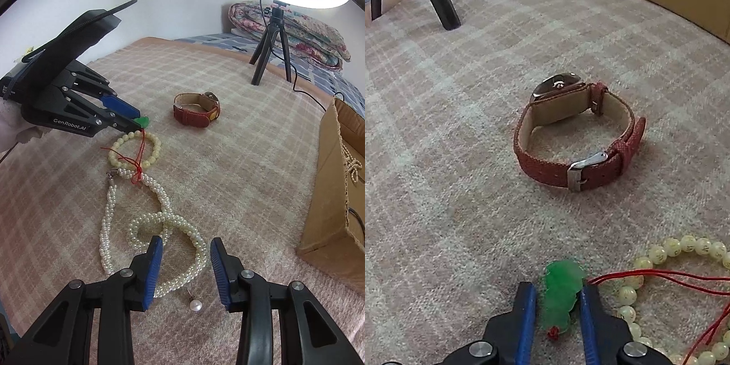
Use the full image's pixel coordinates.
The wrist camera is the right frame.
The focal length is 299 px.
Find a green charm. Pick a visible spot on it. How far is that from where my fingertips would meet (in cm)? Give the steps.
Where the fingertips would meet: at (554, 295), depth: about 13.1 cm
Green charm: at (562, 294), depth: about 11.6 cm
Forward = object depth - fingertip depth = 11.6 - 13.1 = -1.5 cm
Right of the fingertips: about 0.3 cm
Down from the fingertips: about -0.4 cm
Straight-line distance = sqrt(forward^2 + right^2 + down^2) = sqrt((-1.5)^2 + 0.3^2 + (-0.4)^2) = 1.6 cm
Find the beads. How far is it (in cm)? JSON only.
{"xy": [687, 246], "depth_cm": 11.9}
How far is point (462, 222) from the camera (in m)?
0.13
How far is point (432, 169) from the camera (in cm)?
14.7
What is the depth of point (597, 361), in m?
0.08
